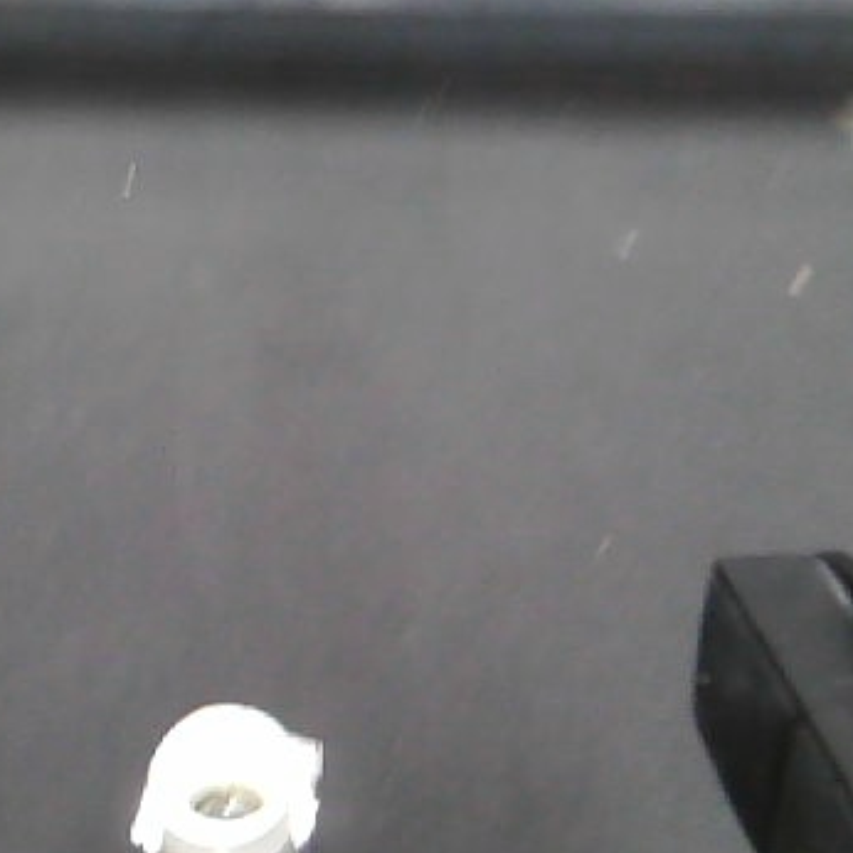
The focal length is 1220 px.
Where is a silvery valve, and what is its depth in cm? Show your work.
Location: (225, 817)
Edges: (137, 819), (314, 826)
Apparent size = √((314 − 137)² + (826 − 819)²) = 177 px
Actual size ≈ 5.2 cm
Depth = focal length × actual size / apparent size = 1220 × 5.2 / 177 = 35.8 cm
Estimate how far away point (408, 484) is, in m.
0.56
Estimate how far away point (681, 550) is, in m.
0.53
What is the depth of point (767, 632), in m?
0.10
